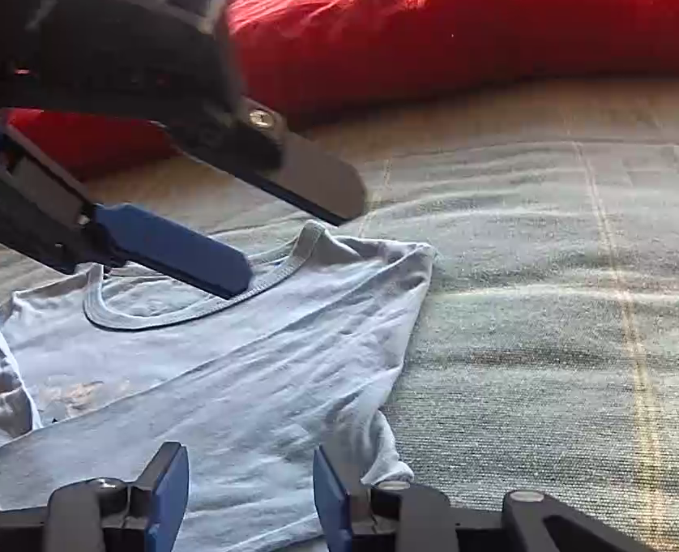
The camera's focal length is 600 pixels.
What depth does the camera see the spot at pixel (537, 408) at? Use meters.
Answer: Approximately 0.237m.
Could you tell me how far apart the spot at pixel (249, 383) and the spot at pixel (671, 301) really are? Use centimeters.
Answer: Roughly 21.9cm in a straight line.
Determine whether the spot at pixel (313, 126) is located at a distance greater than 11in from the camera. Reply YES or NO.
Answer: YES.
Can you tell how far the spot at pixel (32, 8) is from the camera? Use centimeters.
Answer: It's 10.6cm away.
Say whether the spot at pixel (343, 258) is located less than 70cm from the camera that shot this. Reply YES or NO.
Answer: YES.
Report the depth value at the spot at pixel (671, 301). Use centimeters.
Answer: I'd estimate 27.4cm.
